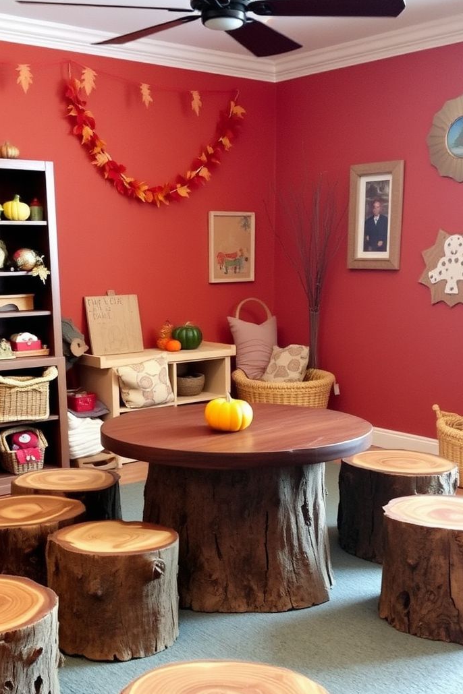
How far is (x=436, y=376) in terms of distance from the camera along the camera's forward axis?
5.24m

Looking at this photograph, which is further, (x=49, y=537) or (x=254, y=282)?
(x=254, y=282)

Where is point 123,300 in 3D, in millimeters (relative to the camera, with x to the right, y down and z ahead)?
(-715, -307, 5485)

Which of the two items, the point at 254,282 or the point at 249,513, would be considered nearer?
the point at 249,513

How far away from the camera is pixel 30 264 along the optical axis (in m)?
4.68

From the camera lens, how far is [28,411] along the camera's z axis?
15.2 feet

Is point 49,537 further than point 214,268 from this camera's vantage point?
No

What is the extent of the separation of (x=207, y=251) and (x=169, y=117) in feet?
3.09

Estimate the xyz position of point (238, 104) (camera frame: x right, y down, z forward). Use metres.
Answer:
(0.05, -1.72, 6.01)

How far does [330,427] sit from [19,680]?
1.55m

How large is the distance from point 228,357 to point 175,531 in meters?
2.80

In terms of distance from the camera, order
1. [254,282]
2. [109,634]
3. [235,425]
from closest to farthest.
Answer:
[109,634] < [235,425] < [254,282]

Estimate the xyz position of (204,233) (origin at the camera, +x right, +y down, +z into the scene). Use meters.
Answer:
(-0.20, -0.80, 5.94)

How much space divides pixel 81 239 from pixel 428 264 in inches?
86.7

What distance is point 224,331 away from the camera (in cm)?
615

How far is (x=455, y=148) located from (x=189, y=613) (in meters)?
3.32

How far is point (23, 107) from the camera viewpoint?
16.3 ft

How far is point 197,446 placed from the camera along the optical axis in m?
2.87

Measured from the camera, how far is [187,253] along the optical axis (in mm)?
5854

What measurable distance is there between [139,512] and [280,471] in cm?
140

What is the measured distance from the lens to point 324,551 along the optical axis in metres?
3.21

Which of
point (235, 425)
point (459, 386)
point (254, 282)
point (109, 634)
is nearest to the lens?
point (109, 634)

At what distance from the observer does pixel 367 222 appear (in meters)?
5.59
